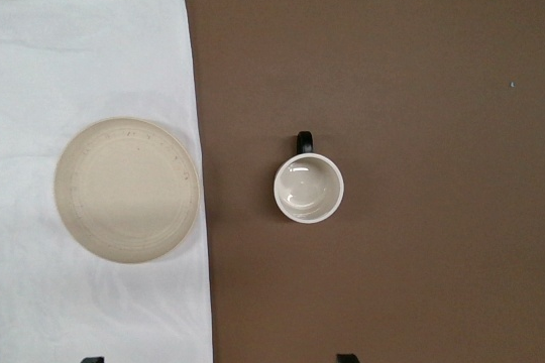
If the plate at [126, 184] and the cup were each laid flat in a case, which would need the shorter case, the cup or the plate at [126, 184]? Answer: the cup
If I'm setting the cup down, will it need more room than the plate at [126, 184]? Answer: no
